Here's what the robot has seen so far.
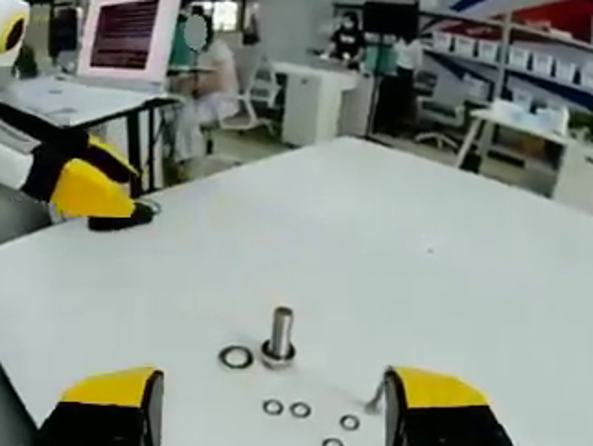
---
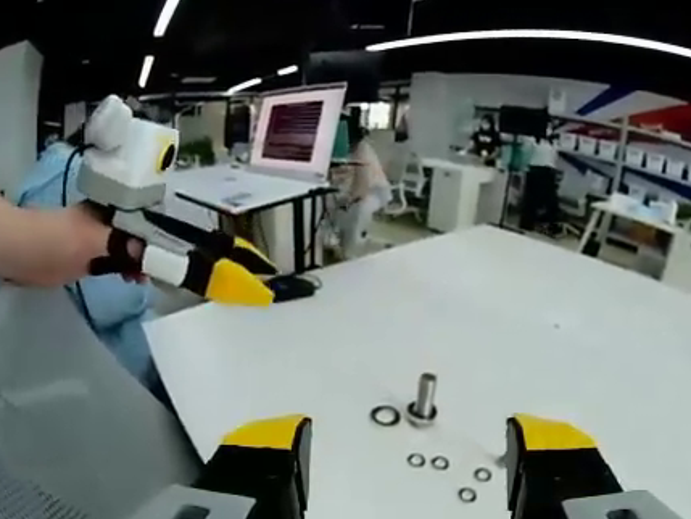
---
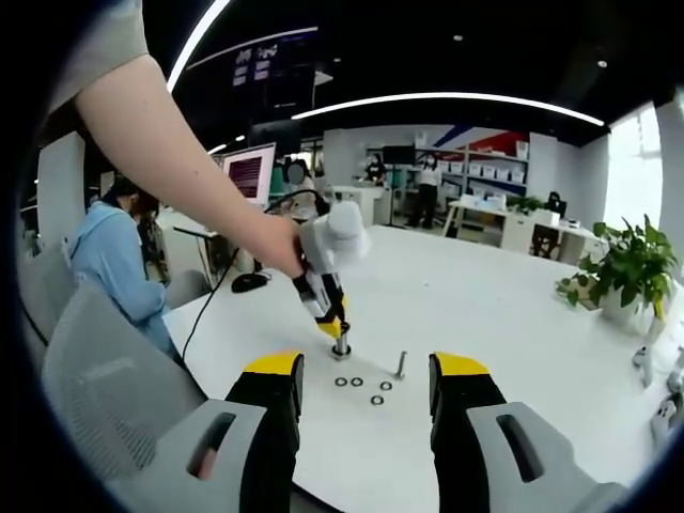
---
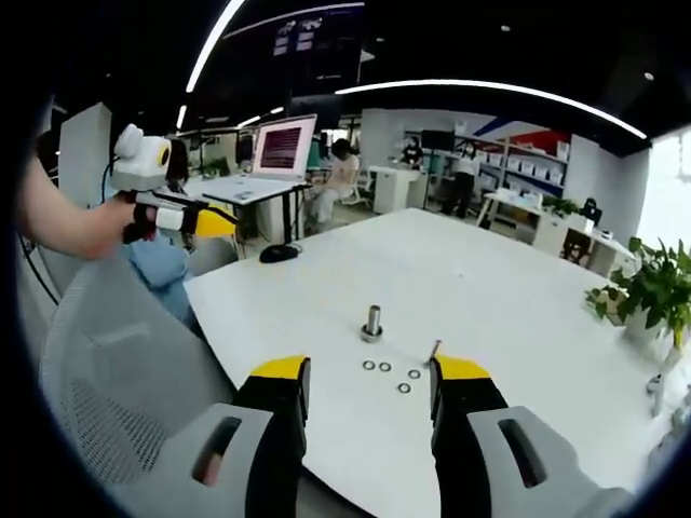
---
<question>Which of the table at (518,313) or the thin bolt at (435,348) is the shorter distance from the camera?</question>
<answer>the thin bolt</answer>
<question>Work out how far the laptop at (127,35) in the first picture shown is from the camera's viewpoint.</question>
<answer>approx. 72 centimeters</answer>
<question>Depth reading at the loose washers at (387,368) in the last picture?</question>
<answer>approx. 32 centimeters</answer>
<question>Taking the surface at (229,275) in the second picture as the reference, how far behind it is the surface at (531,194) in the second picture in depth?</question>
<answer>approx. 367 centimeters</answer>
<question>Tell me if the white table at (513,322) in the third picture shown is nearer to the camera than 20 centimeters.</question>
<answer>no</answer>
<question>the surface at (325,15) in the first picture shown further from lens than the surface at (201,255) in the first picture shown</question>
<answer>yes</answer>
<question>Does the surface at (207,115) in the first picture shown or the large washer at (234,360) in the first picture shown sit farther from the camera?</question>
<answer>the surface at (207,115) in the first picture shown</answer>
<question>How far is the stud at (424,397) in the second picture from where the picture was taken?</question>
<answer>approx. 34 centimeters</answer>
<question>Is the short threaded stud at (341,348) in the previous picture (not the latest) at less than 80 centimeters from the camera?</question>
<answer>yes</answer>
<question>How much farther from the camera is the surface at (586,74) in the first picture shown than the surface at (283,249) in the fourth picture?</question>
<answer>300 centimeters</answer>
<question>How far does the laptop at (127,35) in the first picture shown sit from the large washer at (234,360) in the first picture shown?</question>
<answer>approx. 71 centimeters</answer>
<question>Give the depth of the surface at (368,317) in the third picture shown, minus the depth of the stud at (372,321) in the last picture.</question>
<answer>13 centimeters</answer>
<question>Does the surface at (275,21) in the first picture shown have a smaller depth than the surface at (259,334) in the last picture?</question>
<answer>no</answer>
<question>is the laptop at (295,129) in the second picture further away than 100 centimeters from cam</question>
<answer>no</answer>
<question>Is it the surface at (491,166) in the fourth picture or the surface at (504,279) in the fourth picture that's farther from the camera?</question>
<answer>the surface at (491,166) in the fourth picture</answer>
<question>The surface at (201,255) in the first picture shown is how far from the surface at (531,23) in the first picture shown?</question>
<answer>approx. 543 centimeters</answer>
